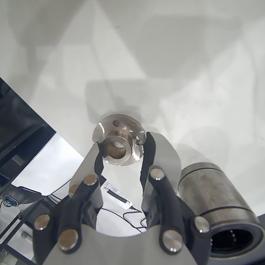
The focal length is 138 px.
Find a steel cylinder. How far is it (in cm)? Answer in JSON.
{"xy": [216, 200], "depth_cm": 10.1}
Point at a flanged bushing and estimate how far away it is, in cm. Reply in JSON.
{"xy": [119, 136], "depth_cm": 11.8}
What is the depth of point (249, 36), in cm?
9.1
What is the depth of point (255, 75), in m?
0.101
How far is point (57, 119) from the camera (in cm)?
15.0
